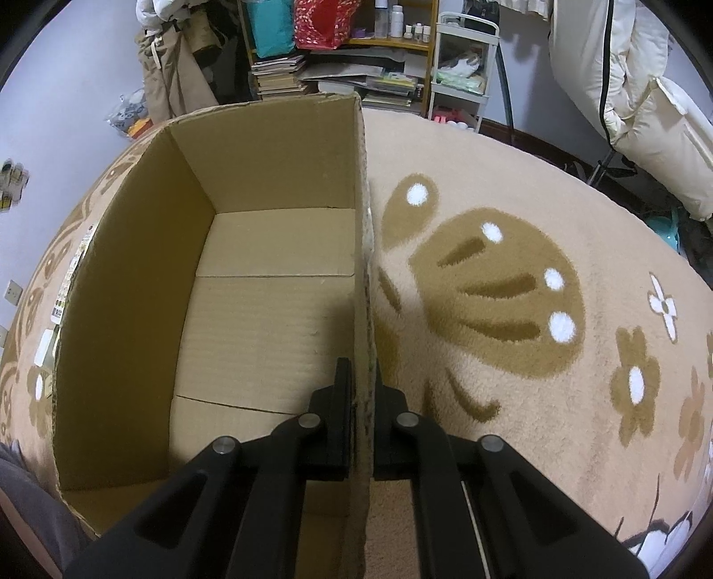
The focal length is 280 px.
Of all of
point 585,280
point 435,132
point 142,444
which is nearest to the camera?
point 142,444

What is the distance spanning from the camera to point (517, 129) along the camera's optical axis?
0.939 metres

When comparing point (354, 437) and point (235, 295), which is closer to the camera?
point (354, 437)

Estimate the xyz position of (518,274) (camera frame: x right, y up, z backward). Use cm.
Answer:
(14.1, 1.9, -20.7)

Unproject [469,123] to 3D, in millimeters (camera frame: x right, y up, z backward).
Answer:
(452, 683, -865)

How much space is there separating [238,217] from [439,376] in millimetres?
218

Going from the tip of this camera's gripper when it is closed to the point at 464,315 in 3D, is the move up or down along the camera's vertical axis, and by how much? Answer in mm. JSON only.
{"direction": "up", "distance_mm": 22}

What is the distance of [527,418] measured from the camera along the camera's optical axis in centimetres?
15.6

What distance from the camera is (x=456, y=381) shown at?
0.173m

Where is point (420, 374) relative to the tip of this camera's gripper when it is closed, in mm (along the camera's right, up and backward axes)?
(43, -16, -47)

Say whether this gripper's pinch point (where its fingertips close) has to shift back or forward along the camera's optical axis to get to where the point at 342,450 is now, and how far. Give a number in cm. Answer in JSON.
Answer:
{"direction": "back", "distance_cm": 5.9}

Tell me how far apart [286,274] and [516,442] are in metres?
0.213

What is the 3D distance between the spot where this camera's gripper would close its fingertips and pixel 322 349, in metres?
0.060

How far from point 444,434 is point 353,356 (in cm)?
11.5

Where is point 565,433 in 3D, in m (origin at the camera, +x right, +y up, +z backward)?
(0.162, -0.106, -0.145)

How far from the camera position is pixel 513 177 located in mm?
268

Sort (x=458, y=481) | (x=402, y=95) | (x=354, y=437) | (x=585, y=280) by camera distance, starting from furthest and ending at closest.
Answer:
(x=402, y=95), (x=585, y=280), (x=354, y=437), (x=458, y=481)

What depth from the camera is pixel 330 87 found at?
0.835 m

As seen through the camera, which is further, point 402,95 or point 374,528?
point 402,95

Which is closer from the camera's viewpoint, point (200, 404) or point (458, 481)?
point (458, 481)

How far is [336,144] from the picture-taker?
0.169 metres

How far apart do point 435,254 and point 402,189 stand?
0.081 metres

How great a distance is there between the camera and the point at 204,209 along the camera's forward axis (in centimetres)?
21.2

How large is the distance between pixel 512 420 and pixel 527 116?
1.316 meters

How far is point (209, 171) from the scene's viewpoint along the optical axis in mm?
184

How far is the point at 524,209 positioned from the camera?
0.795ft

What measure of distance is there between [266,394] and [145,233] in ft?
0.452
